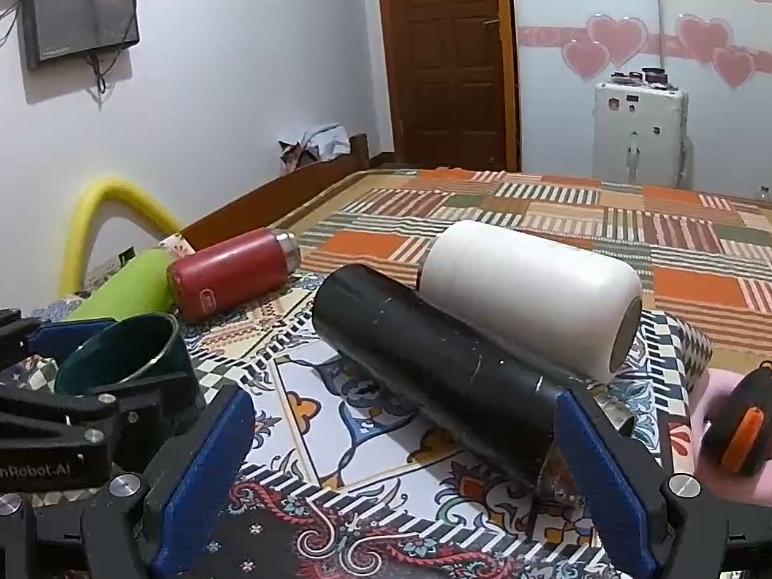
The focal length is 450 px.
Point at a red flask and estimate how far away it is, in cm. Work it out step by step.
Position in the image: (232, 273)
Edge pixels: (224, 240), (247, 303)
Apparent span = √((247 − 224)² + (303 − 240)²) = 67 px
Real span ≈ 6.3 cm
Distance from the camera = focal length × real span / apparent span = 450 × 6.3 / 67 = 42.3 cm
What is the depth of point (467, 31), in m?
2.480
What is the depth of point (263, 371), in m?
0.320
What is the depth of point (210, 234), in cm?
93.8
